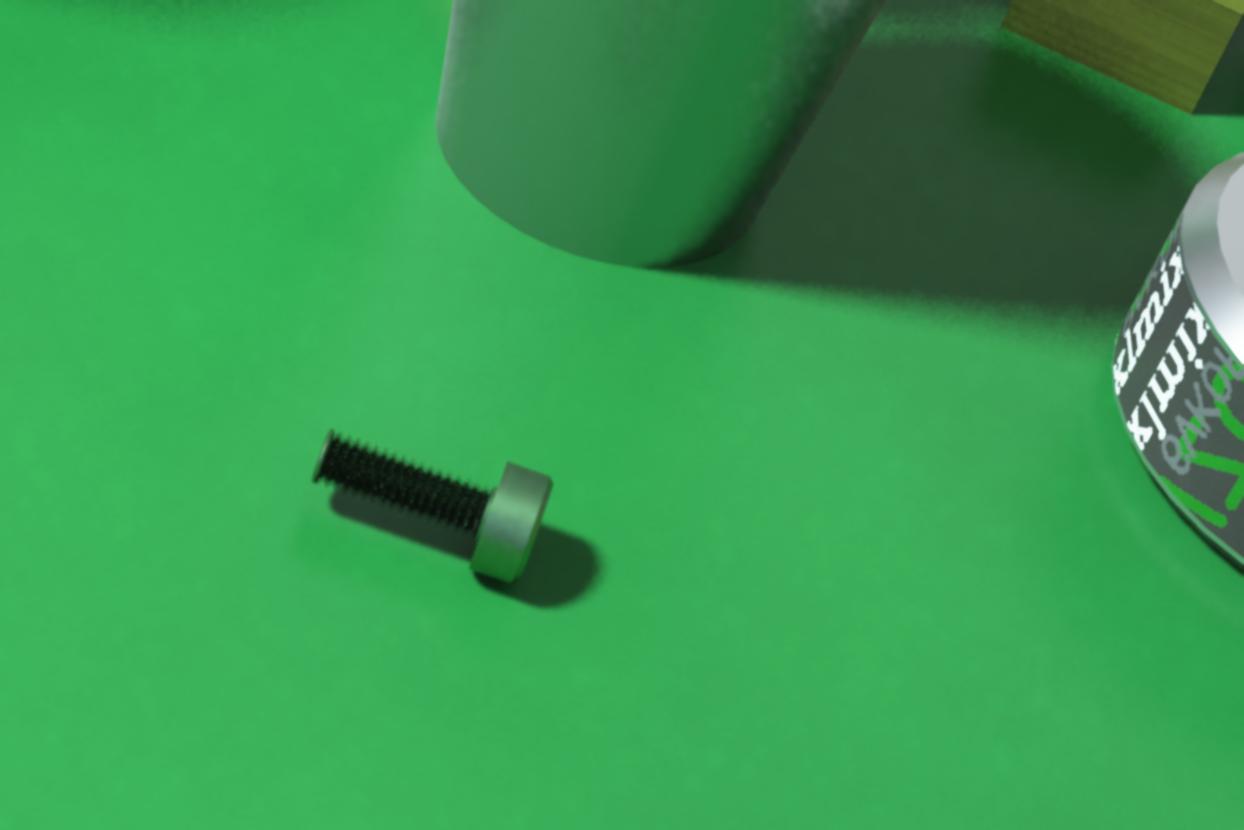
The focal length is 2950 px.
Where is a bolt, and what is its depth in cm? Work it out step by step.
Location: (486, 514)
Endpoints: (320, 454), (537, 532)
Size in pixels = sqrt((537 - 320)**2 + (532 - 454)**2) = 231 px
True size ~ 3.0 cm
Distance from the camera = focal length * true size / size in pixels = 2950 * 3.0 / 231 = 38.3 cm
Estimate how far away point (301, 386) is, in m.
0.41
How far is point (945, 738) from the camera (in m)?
0.39
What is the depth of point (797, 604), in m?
0.41
